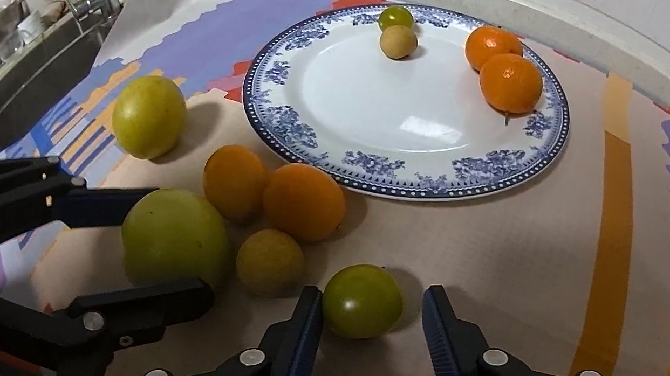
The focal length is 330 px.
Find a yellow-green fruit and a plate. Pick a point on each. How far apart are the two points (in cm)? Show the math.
Yellow-green fruit: at (270, 261), depth ≈ 11.8 cm
Plate: at (411, 127), depth ≈ 18.7 cm
Difference in the image plane ≈ 8.9 cm
Depth difference = 18.7 - 11.8 = 6.9 cm
Distance = √(difference in the image plane² + depth difference²) = √(8.9² + 6.9²) = 11.3 cm
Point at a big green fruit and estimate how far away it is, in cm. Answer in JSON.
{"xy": [174, 234], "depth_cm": 10.3}
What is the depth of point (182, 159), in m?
0.176
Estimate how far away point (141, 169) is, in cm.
17.2
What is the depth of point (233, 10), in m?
0.305
